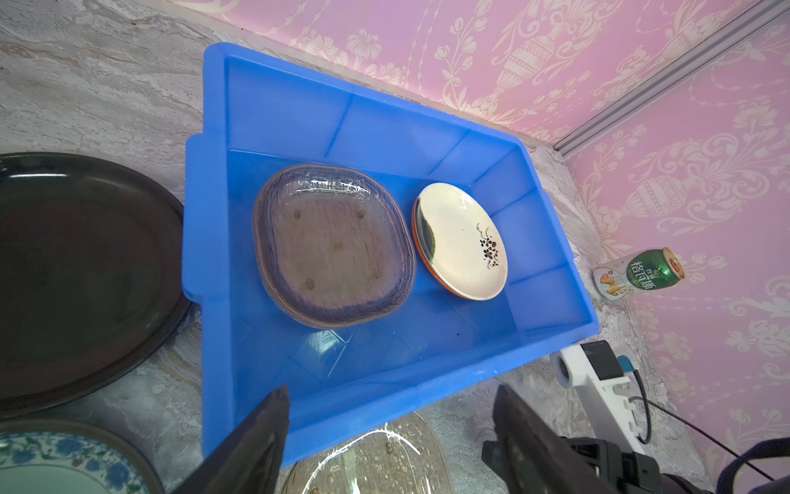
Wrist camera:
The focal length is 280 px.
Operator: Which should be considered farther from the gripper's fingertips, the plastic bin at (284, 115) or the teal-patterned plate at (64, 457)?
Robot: plastic bin
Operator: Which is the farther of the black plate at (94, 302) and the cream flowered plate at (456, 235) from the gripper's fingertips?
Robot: cream flowered plate
